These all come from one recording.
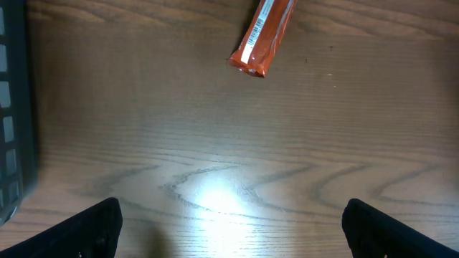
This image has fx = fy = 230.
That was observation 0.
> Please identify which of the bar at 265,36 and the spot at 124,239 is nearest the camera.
bar at 265,36
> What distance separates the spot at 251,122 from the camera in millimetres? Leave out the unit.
317
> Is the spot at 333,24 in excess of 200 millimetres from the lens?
Yes
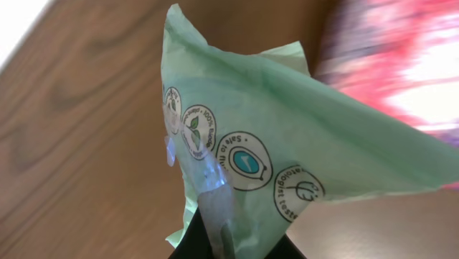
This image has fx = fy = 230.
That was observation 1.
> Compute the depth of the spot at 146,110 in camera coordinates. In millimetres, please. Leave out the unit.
240
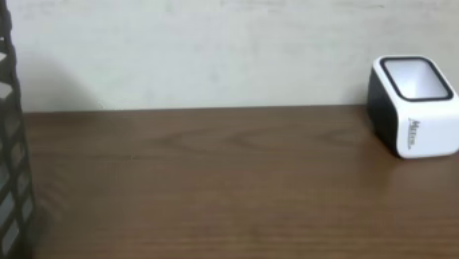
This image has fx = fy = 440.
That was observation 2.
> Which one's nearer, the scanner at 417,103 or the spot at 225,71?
scanner at 417,103
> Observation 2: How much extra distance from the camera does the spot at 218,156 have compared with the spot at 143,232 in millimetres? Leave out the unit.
122
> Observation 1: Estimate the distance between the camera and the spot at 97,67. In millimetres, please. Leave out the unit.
248
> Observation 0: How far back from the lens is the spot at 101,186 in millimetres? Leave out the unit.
317
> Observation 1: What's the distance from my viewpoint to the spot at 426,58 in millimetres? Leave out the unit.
137
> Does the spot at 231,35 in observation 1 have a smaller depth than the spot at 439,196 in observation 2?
Yes
